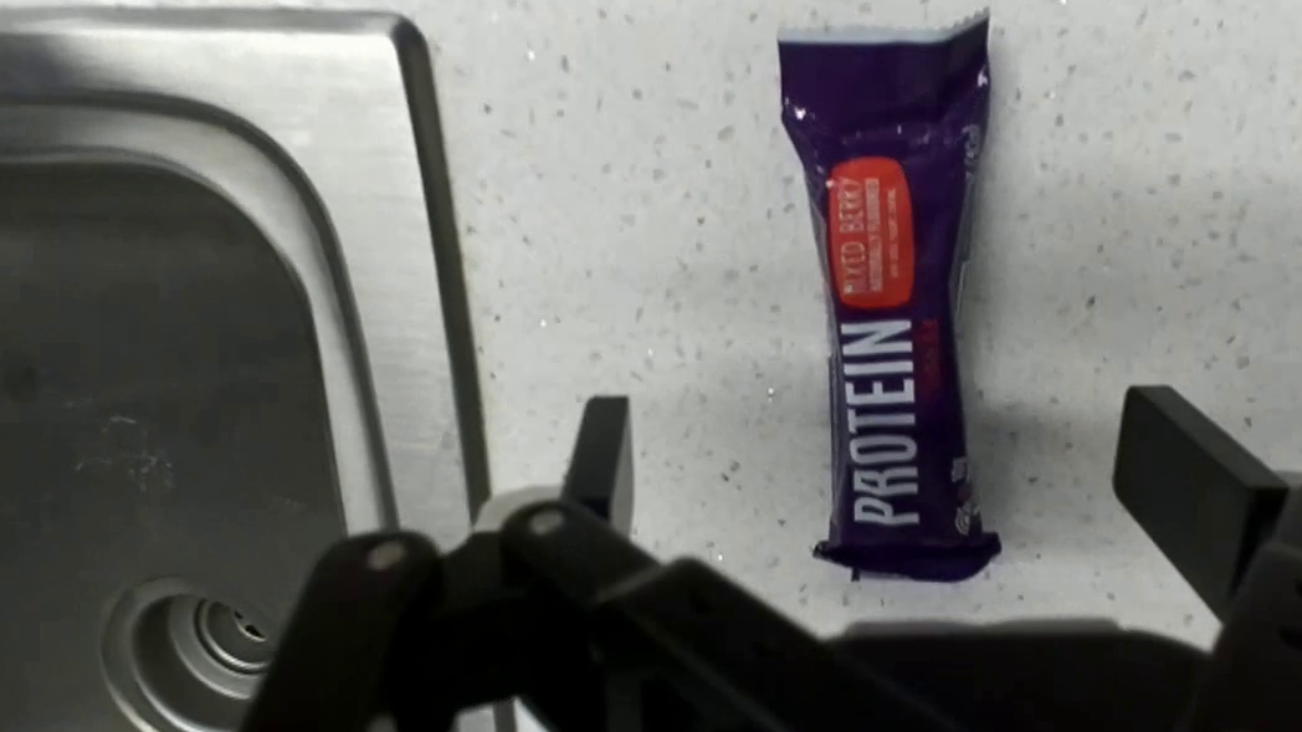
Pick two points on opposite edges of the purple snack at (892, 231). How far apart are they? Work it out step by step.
Physical span ≈ 14.0 cm
Opposite edges: (883, 32), (908, 577)
Span in pixels = √((908 - 883)² + (577 - 32)²) = 546 px
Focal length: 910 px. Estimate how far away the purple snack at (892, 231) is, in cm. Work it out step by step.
Depth = focal length × physical span / span in pixels = 910 × 14.0 / 546 = 23.3 cm
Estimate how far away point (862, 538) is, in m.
0.241
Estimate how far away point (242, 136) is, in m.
0.247
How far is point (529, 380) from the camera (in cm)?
25.9
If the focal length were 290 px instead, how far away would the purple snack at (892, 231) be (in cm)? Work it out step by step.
Depth = focal length × physical span / span in pixels = 290 × 14.0 / 546 = 7.4 cm
